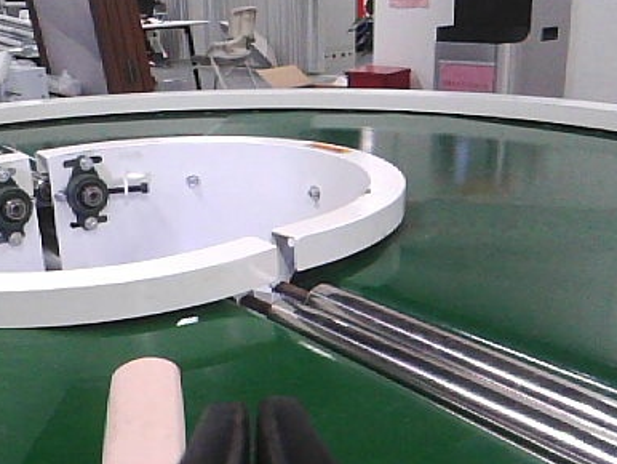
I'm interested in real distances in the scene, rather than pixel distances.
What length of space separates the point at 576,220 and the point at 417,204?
0.576 ft

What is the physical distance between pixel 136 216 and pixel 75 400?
0.669 metres

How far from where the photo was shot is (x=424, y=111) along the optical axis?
157.0 centimetres

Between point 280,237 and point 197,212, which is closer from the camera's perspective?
point 280,237

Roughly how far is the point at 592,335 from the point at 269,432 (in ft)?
1.749

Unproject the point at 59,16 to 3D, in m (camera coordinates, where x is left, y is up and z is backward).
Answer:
(0.699, 0.606, -2.206)

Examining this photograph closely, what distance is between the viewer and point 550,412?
19.05 inches

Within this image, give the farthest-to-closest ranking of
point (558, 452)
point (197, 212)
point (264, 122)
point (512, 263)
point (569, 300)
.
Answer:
point (264, 122)
point (197, 212)
point (512, 263)
point (569, 300)
point (558, 452)

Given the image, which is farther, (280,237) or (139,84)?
(139,84)

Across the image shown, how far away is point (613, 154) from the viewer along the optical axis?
1165 millimetres

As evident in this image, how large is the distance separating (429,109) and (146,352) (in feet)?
3.628

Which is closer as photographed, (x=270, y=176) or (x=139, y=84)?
(x=270, y=176)

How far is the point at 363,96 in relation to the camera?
164.8 centimetres

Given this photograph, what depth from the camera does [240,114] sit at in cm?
168.4

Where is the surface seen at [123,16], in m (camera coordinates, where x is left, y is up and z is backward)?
(0.478, 0.558, -2.044)

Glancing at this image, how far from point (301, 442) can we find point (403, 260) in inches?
26.04

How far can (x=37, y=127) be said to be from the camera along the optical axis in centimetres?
154.3

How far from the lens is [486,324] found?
61.8 centimetres

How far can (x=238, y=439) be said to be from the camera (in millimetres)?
102

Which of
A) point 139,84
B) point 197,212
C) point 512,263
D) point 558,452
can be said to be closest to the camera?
point 558,452

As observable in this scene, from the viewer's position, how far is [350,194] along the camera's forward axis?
38.27 inches

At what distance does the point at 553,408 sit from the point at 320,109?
1236 millimetres

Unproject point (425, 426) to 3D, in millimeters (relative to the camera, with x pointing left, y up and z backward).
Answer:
(-69, -115, -469)
